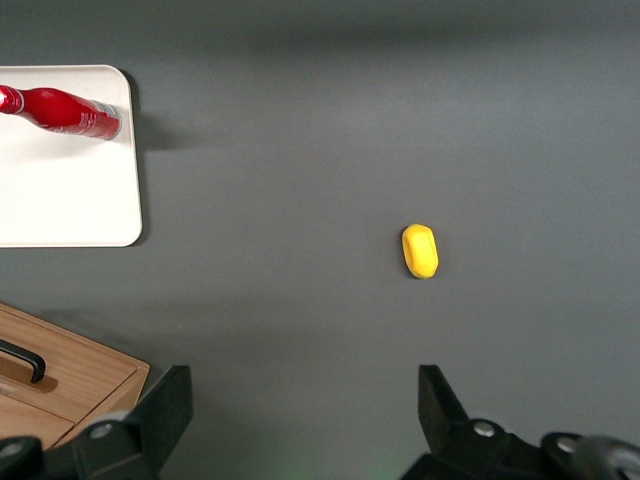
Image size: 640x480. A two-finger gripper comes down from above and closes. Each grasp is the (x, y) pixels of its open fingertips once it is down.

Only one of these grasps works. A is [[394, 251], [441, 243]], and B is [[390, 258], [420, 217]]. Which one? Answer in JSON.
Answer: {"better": "A", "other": "slips"}

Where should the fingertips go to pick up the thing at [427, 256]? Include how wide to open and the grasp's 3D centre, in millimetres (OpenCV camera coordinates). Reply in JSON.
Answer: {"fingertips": [[397, 254], [439, 245]], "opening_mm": 64, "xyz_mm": [141, 14, 581]}

